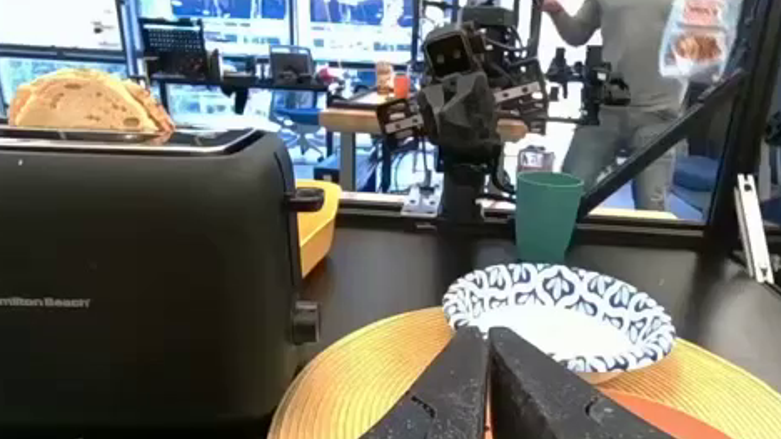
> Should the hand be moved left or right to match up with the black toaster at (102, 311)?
left
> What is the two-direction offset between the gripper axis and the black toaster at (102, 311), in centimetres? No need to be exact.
left: 19, down: 7
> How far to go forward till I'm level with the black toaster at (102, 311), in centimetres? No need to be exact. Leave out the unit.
17
